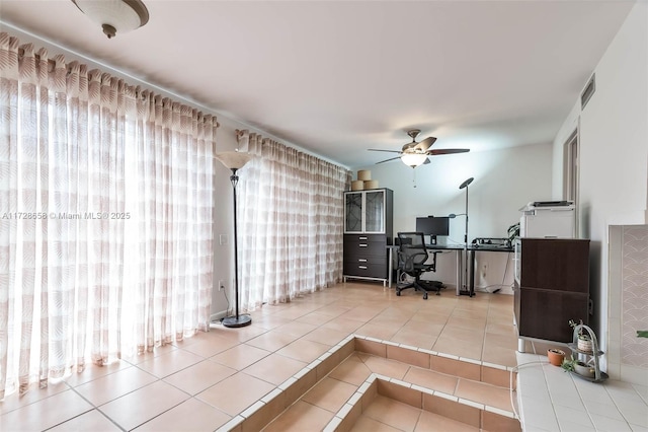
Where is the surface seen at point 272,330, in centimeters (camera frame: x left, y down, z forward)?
(54, 120, 293)

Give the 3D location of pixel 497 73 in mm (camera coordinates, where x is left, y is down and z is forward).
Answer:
(-1460, -1196, 2332)

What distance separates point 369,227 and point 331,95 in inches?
121

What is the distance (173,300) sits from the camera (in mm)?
2654

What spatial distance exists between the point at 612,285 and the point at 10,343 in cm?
400

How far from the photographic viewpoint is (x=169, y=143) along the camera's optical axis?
264 centimetres

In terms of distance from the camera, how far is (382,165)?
19.0 ft

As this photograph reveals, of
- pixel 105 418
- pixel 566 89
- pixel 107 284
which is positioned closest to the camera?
pixel 105 418

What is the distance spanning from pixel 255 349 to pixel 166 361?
2.31 feet

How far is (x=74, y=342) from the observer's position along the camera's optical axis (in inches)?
80.4

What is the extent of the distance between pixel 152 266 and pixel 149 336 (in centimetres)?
62

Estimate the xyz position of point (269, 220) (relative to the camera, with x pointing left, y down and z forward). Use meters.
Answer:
(0.75, 0.06, 3.85)

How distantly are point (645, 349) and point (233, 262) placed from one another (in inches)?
141

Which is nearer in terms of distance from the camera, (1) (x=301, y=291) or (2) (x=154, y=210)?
(2) (x=154, y=210)

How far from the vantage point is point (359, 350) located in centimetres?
273

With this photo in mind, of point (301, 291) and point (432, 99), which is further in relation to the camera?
point (301, 291)

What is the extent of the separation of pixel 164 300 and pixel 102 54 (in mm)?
2067

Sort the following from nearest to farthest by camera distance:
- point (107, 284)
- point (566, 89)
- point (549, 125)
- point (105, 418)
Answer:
point (105, 418)
point (107, 284)
point (566, 89)
point (549, 125)

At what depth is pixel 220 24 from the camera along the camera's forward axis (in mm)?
1786

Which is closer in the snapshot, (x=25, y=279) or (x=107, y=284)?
(x=25, y=279)

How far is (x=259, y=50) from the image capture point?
2045 mm

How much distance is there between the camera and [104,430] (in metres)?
1.49

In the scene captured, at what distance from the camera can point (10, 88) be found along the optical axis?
1.76 m
